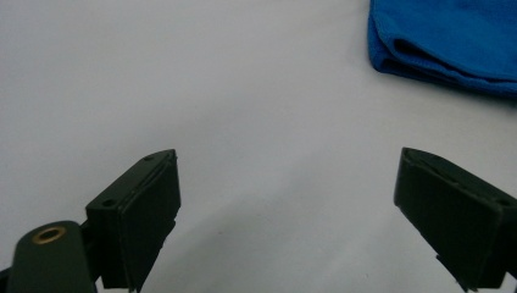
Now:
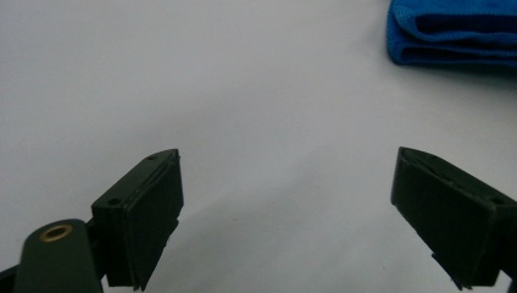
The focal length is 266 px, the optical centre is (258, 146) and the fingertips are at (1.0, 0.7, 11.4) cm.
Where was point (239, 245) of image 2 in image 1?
[237, 251]
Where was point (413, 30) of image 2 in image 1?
[391, 50]
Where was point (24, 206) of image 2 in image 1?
[20, 213]
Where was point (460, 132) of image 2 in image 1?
[442, 136]
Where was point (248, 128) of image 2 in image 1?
[240, 135]
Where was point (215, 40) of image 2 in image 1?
[205, 51]
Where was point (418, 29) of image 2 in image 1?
[395, 50]
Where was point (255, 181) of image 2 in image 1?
[250, 187]
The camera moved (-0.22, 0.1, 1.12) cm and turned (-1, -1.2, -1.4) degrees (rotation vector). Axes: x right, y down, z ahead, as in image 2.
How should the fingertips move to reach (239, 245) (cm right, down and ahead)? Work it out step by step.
In image 1: (237, 251)
Lens distortion: small
Corrected for the turn = (237, 251) rotated by (1, 1.2, 1.4) degrees = (240, 245)
Parallax in x = 240 - 239 = 1 px, too small to triangulate
Depth by eye ≈ 12.2 cm
Right of the camera = (x - centre x) * depth / focal length = (239 - 258) * 12.2 / 266 = -0.9 cm
Down from the camera = (y - centre y) * depth / focal length = (245 - 146) * 12.2 / 266 = 4.5 cm
Offset = (right, down, depth) - fingertips = (-0.9, 4.5, 12.2) - (1.0, 0.7, 11.4) = (-1.9, 3.8, 0.8) cm
Between the fingers? no
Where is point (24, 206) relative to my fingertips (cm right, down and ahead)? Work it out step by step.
In image 1: (20, 213)
Lens distortion: small
Corrected for the turn = (20, 213) rotated by (1, 1.2, 1.4) degrees = (29, 201)
Parallax in x = 29 - 24 = 5 px, too small to triangulate
Depth by eye ≈ 12.2 cm
Right of the camera ≈ -10.9 cm
Down from the camera ≈ 2.8 cm
Offset = (right, down, depth) - fingertips = (-10.9, 2.8, 12.2) - (1.0, 0.7, 11.4) = (-11.9, 2.1, 0.8) cm
Between the fingers? no
